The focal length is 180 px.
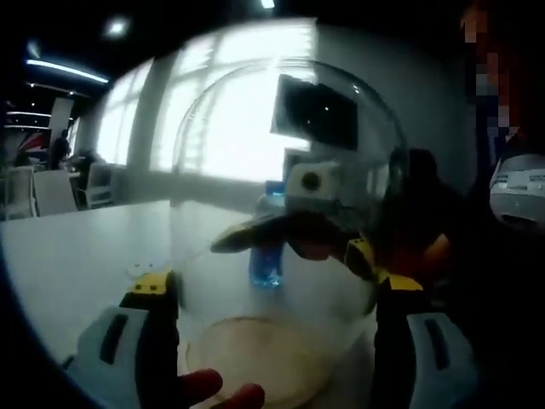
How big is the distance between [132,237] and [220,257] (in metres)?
0.305

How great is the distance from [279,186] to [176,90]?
2.111 metres

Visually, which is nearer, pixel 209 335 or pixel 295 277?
pixel 209 335

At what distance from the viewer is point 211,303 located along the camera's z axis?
276 millimetres

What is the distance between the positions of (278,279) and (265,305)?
0.071 meters

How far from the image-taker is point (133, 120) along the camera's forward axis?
175.9 centimetres

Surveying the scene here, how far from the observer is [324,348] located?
187mm

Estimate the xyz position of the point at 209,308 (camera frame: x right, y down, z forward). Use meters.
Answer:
(-0.120, 0.189, 0.263)

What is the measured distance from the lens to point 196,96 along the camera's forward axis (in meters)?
1.511

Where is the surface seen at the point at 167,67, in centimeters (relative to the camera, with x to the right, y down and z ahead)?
(-149.7, -180.0, 160.0)

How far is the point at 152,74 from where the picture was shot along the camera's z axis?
1665 millimetres

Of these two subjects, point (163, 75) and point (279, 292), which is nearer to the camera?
point (279, 292)

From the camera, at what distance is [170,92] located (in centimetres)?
158.8

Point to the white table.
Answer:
(77, 256)

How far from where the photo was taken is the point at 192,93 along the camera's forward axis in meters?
1.519

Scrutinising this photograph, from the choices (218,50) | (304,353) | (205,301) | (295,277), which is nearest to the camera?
(304,353)

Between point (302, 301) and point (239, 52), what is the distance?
2.110 metres

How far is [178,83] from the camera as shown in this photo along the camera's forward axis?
5.125ft

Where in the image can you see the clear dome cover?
[281, 170]
